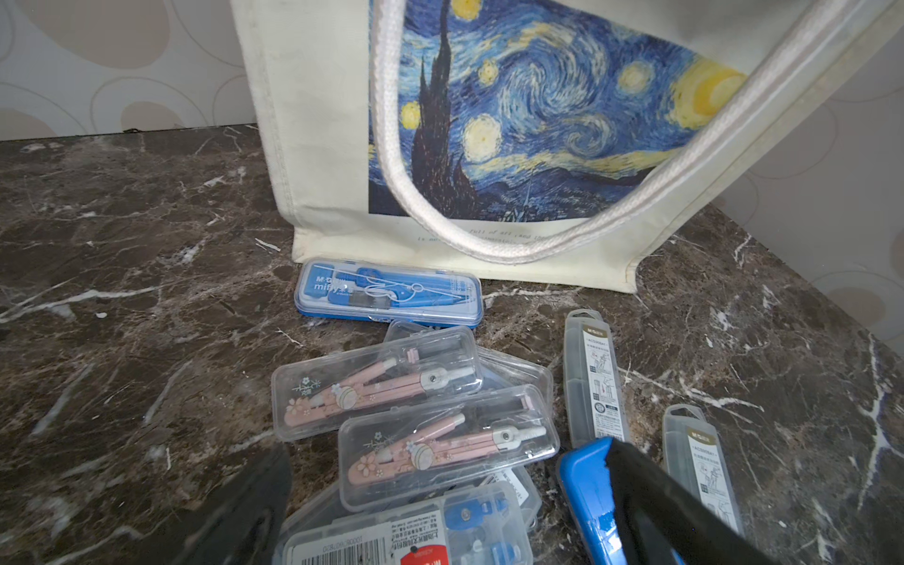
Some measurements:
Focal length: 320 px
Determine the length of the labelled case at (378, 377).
approx. 0.137 m
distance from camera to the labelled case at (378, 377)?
approx. 0.214 m
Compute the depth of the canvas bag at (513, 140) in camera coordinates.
approx. 0.228 m
